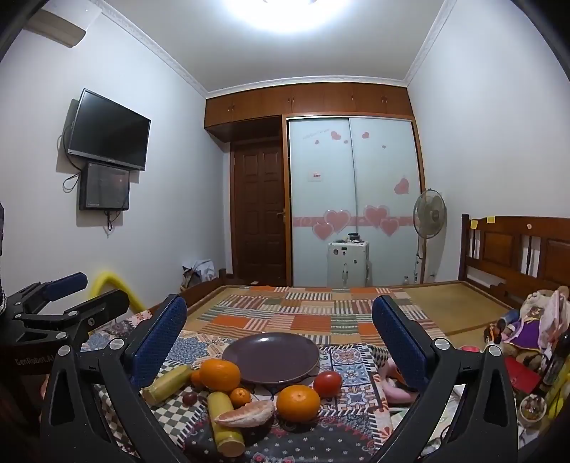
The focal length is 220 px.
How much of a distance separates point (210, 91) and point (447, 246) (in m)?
3.28

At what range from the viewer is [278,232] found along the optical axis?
2996 millimetres

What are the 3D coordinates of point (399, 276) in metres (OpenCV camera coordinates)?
(1.322, 0.438, 2.119)

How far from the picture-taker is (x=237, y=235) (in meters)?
3.14

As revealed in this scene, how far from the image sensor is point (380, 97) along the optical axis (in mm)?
2030

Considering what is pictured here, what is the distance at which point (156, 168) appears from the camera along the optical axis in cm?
167.9

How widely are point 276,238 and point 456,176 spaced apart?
2.32 meters

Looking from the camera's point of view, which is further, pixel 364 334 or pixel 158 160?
pixel 158 160

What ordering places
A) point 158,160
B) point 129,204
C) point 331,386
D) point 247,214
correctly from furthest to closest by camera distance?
point 247,214, point 158,160, point 129,204, point 331,386

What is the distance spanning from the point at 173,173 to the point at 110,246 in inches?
40.62

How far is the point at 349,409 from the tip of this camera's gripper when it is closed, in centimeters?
28.1

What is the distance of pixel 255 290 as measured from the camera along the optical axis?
1.51 m

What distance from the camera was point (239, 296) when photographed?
1373 mm

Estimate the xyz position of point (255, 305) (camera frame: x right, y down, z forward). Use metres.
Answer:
(-0.131, 0.395, 1.231)

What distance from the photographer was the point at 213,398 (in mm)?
250

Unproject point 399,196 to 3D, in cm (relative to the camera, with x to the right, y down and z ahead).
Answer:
(129.7, -43.7, 209.3)

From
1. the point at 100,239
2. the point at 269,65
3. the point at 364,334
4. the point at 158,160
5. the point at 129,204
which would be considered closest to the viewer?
the point at 364,334

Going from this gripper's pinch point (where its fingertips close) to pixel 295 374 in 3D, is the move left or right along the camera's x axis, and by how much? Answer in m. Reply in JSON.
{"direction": "right", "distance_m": 0.029}

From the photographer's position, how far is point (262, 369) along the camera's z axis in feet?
1.20

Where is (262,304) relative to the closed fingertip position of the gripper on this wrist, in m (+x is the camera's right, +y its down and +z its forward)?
(-0.093, 0.359, 1.112)

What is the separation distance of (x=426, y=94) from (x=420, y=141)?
1.946ft

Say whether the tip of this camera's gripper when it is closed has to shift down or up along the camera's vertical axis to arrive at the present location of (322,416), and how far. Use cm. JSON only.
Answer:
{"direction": "down", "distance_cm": 23.1}

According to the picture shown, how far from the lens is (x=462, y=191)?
1296 mm

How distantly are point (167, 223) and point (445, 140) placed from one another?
2695 mm

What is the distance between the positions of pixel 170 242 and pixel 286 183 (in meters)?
1.34

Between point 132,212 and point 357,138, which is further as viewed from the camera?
point 357,138

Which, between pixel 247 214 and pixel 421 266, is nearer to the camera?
pixel 421 266
